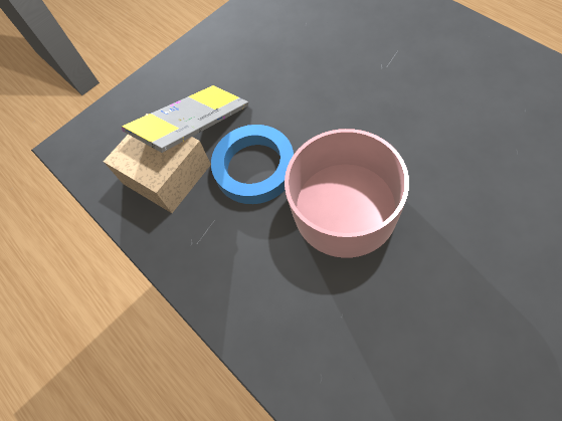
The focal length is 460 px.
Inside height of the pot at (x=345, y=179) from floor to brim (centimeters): 7.0
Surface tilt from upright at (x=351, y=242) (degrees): 2
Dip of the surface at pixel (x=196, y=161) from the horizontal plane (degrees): 90
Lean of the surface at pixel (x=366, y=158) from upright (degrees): 3
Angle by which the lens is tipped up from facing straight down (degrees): 26
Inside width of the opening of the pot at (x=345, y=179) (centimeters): 13.1
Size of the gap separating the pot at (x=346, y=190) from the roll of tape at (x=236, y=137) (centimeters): 1.4
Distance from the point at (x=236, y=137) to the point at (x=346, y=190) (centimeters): 16.7
